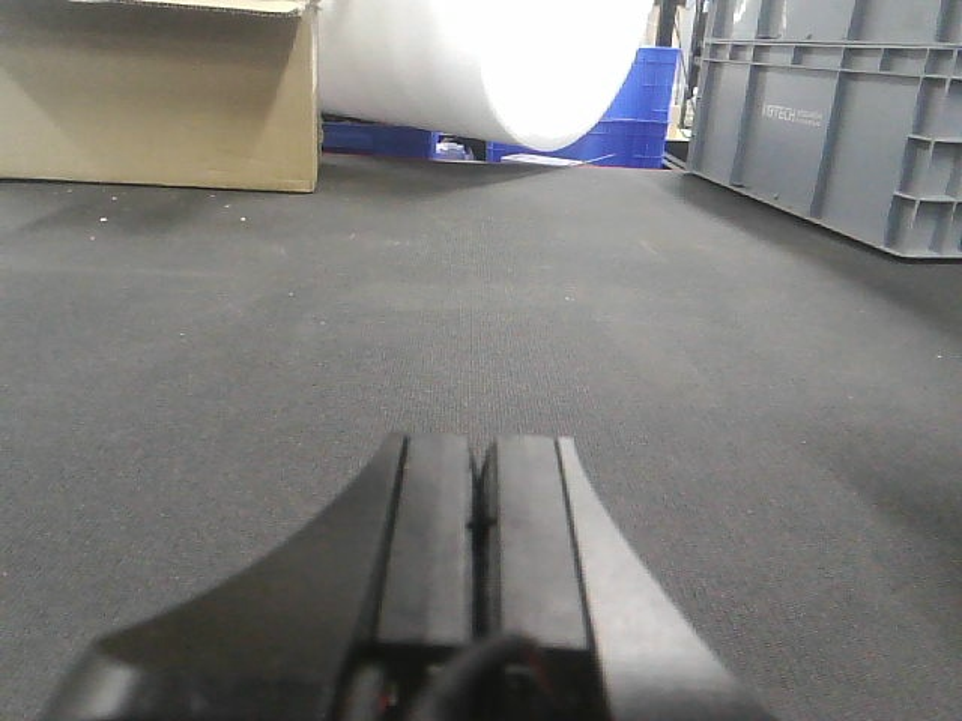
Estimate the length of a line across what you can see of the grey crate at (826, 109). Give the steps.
True size ≈ 22.1 cm
Edge pixels: (824, 225), (828, 46)
Size in pixels = √((828 - 824)² + (225 - 46)²) = 179 px
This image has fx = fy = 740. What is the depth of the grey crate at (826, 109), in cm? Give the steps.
Depth = focal length · true size / size in pixels = 740 · 22.1 / 179 = 91.4 cm
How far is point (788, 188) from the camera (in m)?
1.024
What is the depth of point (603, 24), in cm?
119.5
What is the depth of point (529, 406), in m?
0.457
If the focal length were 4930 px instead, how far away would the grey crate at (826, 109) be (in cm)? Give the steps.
Depth = focal length · true size / size in pixels = 4930 · 22.1 / 179 = 608.7 cm
